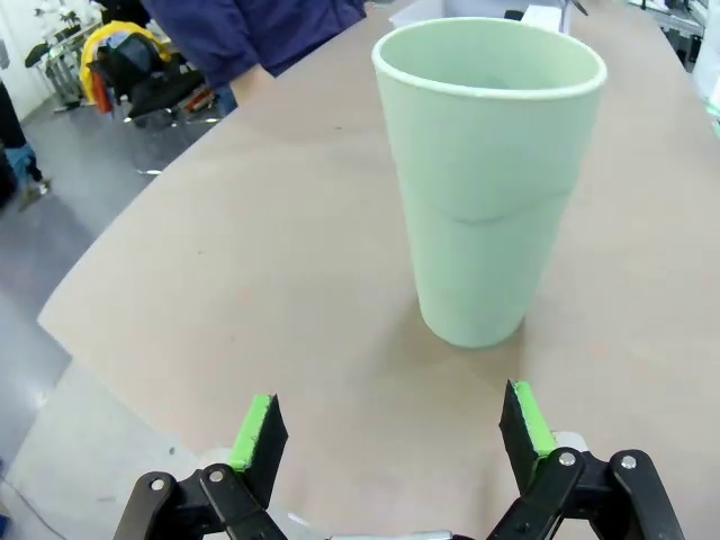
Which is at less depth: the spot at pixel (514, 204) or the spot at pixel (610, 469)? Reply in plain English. The spot at pixel (514, 204) and the spot at pixel (610, 469) differ in depth, and the closer of them is the spot at pixel (610, 469).
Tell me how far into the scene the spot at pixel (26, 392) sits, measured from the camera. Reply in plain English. The spot at pixel (26, 392) has a depth from the camera of 1.25 meters.
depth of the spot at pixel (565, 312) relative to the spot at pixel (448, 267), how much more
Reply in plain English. The depth of the spot at pixel (565, 312) exceeds that of the spot at pixel (448, 267) by 0.07 meters.
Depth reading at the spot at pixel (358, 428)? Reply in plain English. Relative to the camera, the spot at pixel (358, 428) sits at a depth of 0.21 meters.
